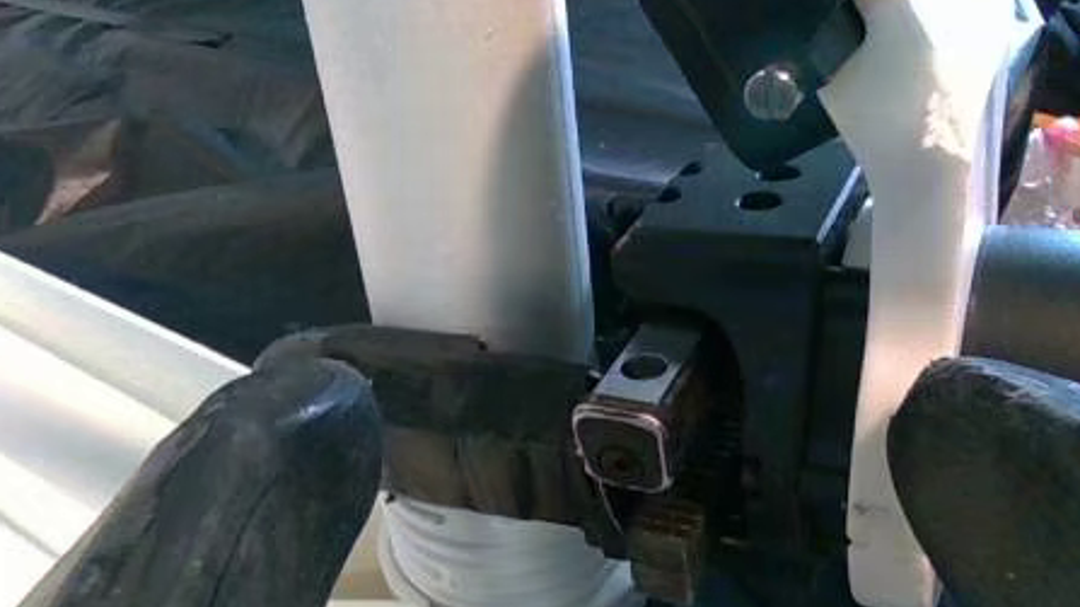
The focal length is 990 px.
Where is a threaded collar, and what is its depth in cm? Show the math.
Pixel: (498, 571)
Opposite edges: (377, 549), (603, 589)
Size in pixels = √((603 − 377)² + (589 − 549)²) = 230 px
Actual size ≈ 4.2 cm
Distance from the camera = focal length × actual size ÷ size in pixels = 990 × 4.2 ÷ 230 = 18.1 cm
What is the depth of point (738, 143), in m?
0.114
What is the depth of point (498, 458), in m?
0.139
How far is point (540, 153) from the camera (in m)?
0.137
